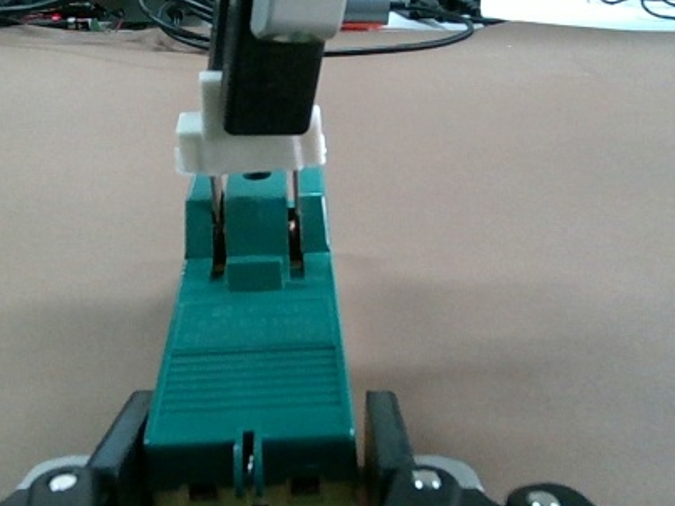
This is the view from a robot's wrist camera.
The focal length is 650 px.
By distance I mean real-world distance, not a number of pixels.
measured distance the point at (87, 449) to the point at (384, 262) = 12.2 centimetres
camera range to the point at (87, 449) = 16.6 centimetres
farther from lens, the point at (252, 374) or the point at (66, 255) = The point at (66, 255)
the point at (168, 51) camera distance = 52.3 centimetres
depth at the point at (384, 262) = 24.5 centimetres
